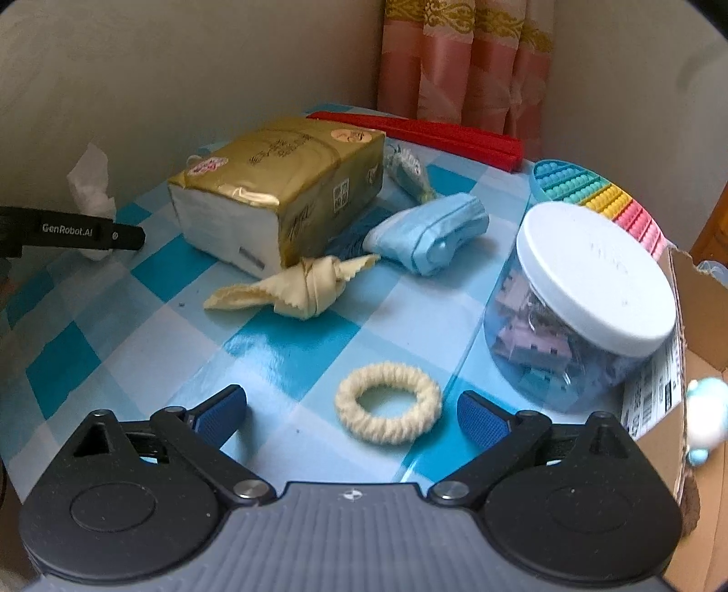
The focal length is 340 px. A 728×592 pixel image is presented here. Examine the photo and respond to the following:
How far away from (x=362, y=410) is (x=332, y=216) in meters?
0.127

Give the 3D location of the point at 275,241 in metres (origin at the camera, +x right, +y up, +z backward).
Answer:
(-0.042, 0.038, -0.174)

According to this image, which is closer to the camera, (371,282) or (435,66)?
(371,282)

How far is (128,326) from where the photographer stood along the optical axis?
0.593 ft

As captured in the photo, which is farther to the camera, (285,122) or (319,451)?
(285,122)

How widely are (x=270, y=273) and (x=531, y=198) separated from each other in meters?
0.274

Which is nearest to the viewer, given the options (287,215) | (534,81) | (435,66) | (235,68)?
(287,215)

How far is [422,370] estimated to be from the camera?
0.568 feet

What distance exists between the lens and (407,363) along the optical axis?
0.176 metres

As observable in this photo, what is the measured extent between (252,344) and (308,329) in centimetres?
3.2

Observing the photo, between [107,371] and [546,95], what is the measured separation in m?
1.142

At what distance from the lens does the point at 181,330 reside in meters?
0.182

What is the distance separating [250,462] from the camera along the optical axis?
13.7 cm

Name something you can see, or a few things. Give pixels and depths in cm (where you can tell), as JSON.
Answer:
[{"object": "tissue pack", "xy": [281, 191], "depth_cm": 16.8}, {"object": "rolled light-blue cloth", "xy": [427, 237], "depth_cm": 19.5}, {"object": "pastel pop-it toy", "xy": [600, 201], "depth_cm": 30.4}, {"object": "cardboard box", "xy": [682, 378]}, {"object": "cream hair scrunchie", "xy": [389, 403], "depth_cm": 15.8}, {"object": "knotted cream cloth", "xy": [300, 287], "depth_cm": 17.4}]

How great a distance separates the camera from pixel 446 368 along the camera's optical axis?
0.570 ft

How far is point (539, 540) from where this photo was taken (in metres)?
0.039

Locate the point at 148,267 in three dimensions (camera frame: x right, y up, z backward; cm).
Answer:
(-15.1, 3.3, -21.5)

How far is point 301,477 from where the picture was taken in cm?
13.5
